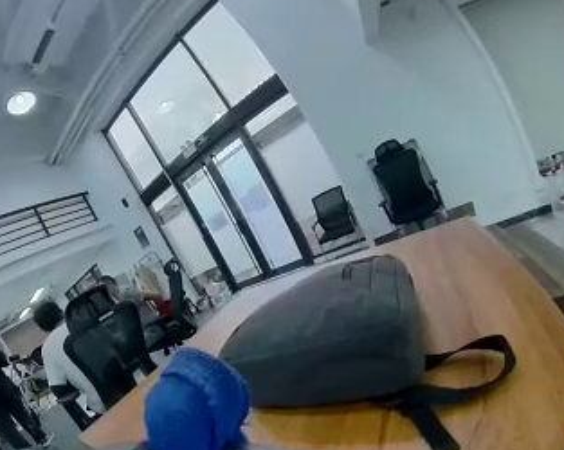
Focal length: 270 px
Find a backpack and give the pixel.
(327, 332)

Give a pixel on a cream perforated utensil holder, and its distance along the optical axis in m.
Can't see any cream perforated utensil holder

